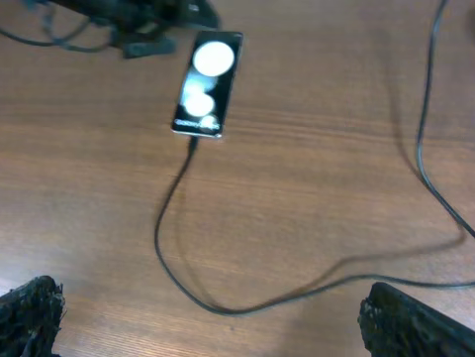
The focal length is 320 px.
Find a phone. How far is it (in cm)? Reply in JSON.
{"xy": [208, 82], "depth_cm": 44.6}
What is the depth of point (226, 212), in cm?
39.1
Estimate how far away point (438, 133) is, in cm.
37.5
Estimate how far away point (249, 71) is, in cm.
44.7
